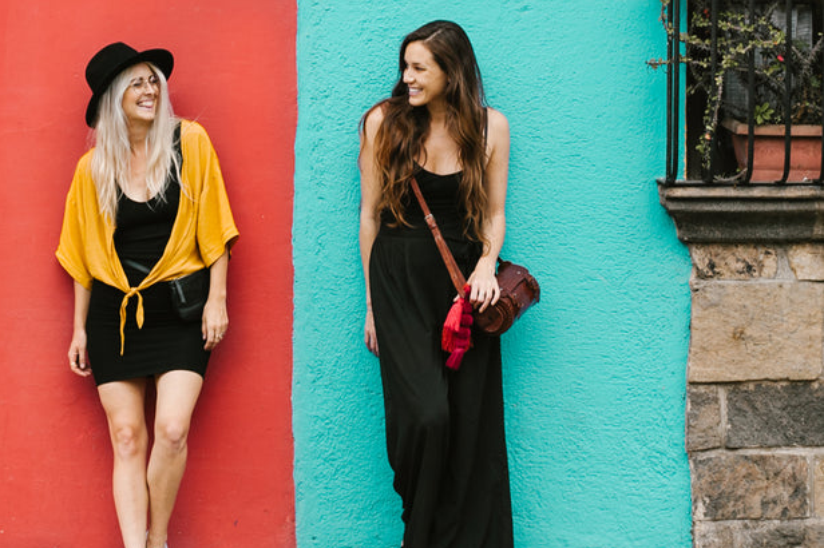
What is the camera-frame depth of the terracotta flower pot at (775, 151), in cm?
441.8
